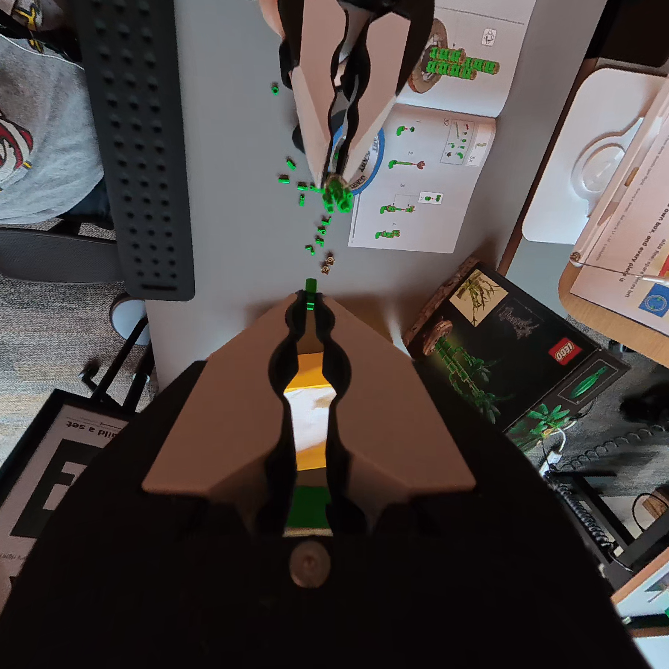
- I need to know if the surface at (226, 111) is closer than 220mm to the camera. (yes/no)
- no
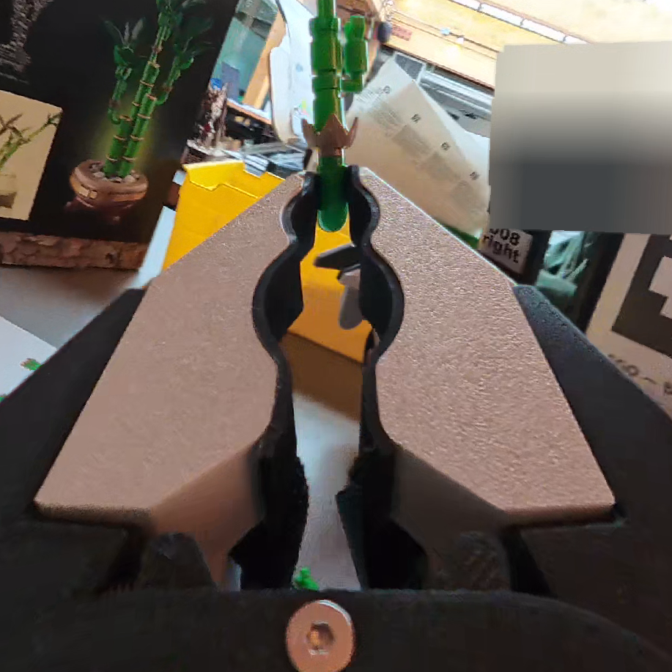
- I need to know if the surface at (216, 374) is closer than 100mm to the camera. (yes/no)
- yes
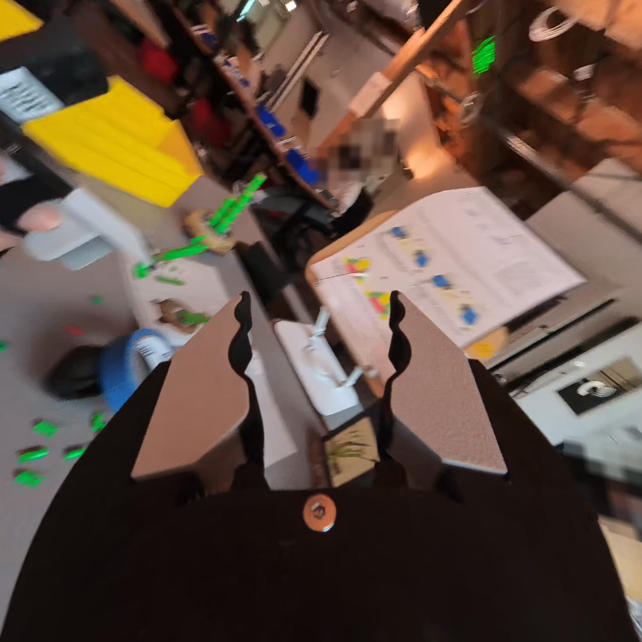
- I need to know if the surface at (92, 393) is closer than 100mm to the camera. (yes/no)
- no
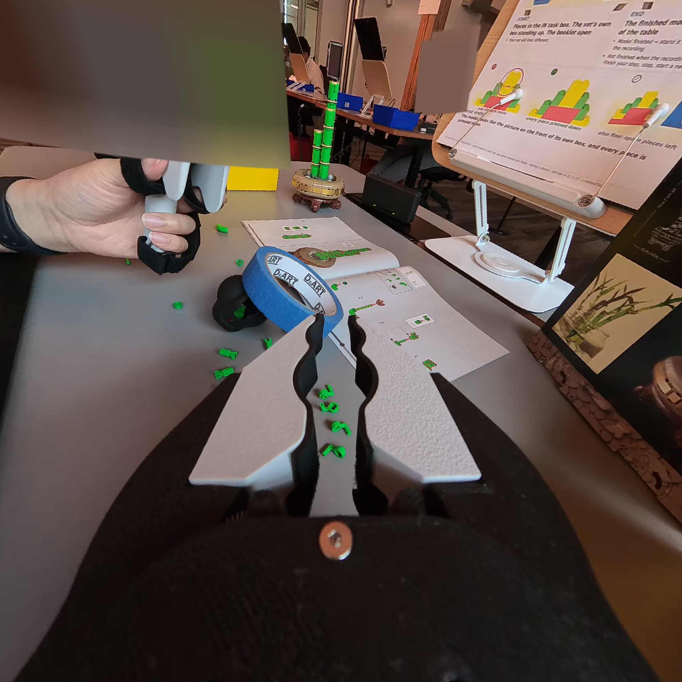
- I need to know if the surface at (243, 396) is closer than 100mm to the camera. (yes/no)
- yes
